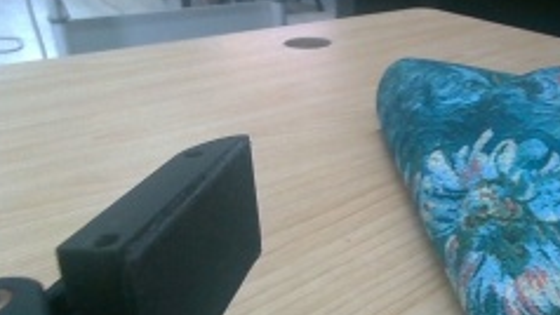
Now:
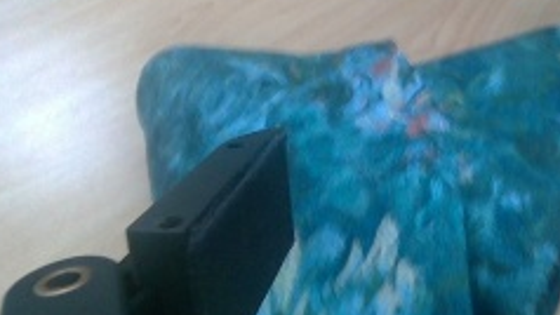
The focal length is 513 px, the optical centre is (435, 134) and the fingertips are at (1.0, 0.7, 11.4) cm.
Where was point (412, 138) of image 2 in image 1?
out of view
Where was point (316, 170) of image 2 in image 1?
[521, 116]
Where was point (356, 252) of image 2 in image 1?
[555, 157]
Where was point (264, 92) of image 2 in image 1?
[474, 88]
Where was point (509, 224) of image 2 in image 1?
out of view
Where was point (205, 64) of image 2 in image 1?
[435, 66]
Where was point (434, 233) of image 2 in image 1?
out of view
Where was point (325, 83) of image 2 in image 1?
[523, 81]
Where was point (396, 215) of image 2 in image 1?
out of view
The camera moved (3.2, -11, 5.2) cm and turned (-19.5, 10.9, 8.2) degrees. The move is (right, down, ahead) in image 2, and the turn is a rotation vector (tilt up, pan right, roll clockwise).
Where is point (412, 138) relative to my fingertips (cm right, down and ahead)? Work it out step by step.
Match in image 1: out of view, so can't triangulate
Depth by eye: about 19.6 cm
Right of the camera = (x - centre x) * depth / focal length = (412 - 435) * 19.6 / 513 = -0.9 cm
Down from the camera = (y - centre y) * depth / focal length = (138 - 134) * 19.6 / 513 = 0.2 cm
From the fingertips = (right, down, depth) - fingertips = (-0.9, 0.2, 19.6) - (1.0, 0.7, 11.4) = (-1.9, -0.5, 8.2) cm
Between the fingers? no
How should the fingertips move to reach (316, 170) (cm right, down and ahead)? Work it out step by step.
Match in image 1: (521, 116)
Lens distortion: small
With the camera's turn undone = (521, 116) rotated by (19.5, -10.9, -8.2) degrees = (408, -73)
Parallax in y = -73 - 170 = -243 px
Pixels from centre = -73 - 134 = -207 px
Depth = (focal length * move down - pixels from centre * move ahead) / parallax = (513 * (-11) - (-207) * 5.2) / (-243) = (-5643 - (-1076.4)) / (-243) = -4566.6 / (-243) = 18.8 cm
Right of the camera = (x - centre x) * depth / focal length = (316 - 435) * 18.8 / 513 = -4.4 cm
Down from the camera = (y - centre y) * depth / focal length = (170 - 134) * 18.8 / 513 = 1.3 cm
From the fingertips = (right, down, depth) - fingertips = (-4.4, 1.3, 18.8) - (1.0, 0.7, 11.4) = (-5.4, 0.6, 7.4) cm
Between the fingers? no
